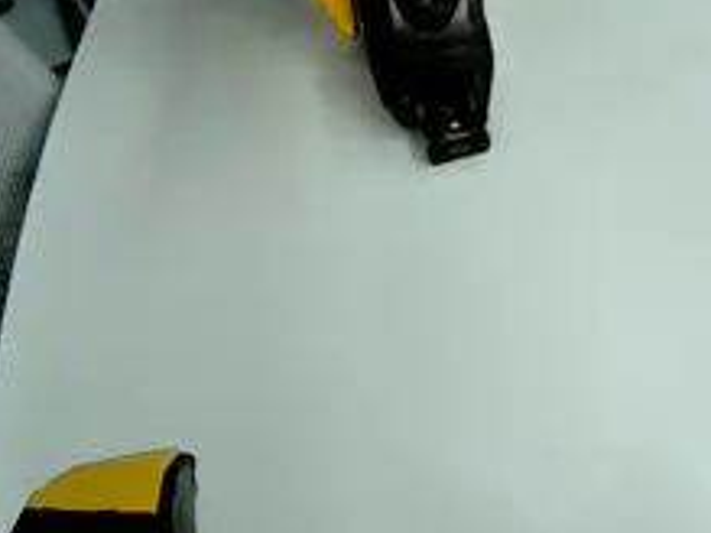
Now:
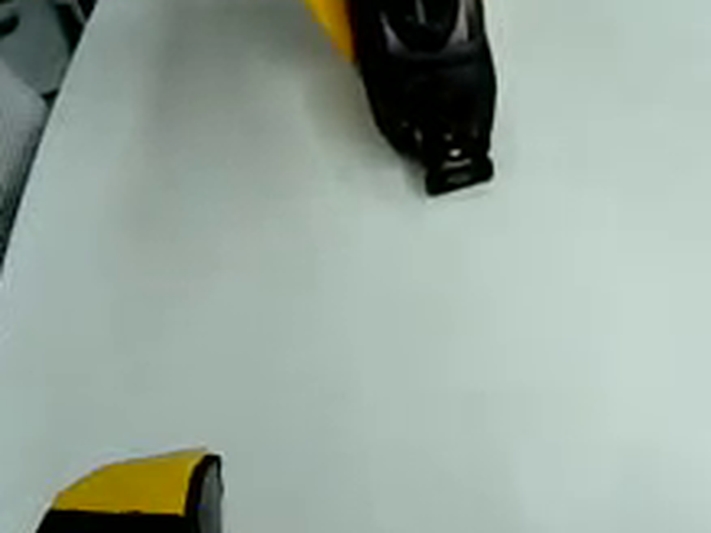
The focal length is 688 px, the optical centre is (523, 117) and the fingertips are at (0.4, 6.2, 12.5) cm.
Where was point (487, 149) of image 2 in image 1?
[485, 122]
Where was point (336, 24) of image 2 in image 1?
[337, 0]
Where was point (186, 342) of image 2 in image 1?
[196, 308]
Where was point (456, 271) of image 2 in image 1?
[452, 246]
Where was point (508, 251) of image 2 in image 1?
[503, 228]
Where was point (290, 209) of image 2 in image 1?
[291, 183]
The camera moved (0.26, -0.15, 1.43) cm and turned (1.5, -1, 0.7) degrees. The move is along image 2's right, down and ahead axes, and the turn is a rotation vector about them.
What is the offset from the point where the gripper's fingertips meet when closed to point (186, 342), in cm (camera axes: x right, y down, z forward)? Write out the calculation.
Match in image 1: (196, 308)
Lens distortion: too large to triangulate
Depth ≈ 18.8 cm
Right of the camera ≈ -10.5 cm
Down from the camera ≈ 7.0 cm
Offset = (right, down, depth) − fingertips = (-10.5, 7.0, 18.8) − (0.4, 6.2, 12.5) = (-10.9, 0.8, 6.3) cm
If I closed now, would that point be between the fingertips? no
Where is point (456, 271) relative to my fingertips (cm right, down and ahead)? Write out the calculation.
Match in image 1: (452, 246)
Lens distortion: too large to triangulate
Depth ≈ 20.9 cm
Right of the camera = (x − centre x) × depth ÷ focal length = (456 − 523) × 20.9 ÷ 688 = -2.0 cm
Down from the camera = (y − centre y) × depth ÷ focal length = (271 − 117) × 20.9 ÷ 688 = 4.7 cm
Offset = (right, down, depth) − fingertips = (-2.0, 4.7, 20.9) − (0.4, 6.2, 12.5) = (-2.4, -1.5, 8.4) cm
If I closed now, would that point be between the fingertips? no
